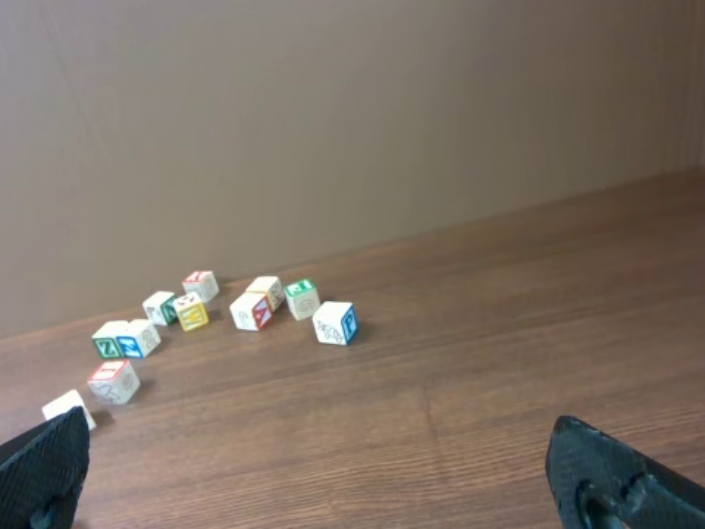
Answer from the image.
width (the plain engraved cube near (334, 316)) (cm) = 4.2
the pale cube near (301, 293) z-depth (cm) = 50.7
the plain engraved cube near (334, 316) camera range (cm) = 44.7
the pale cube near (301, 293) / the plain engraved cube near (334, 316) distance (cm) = 7.0
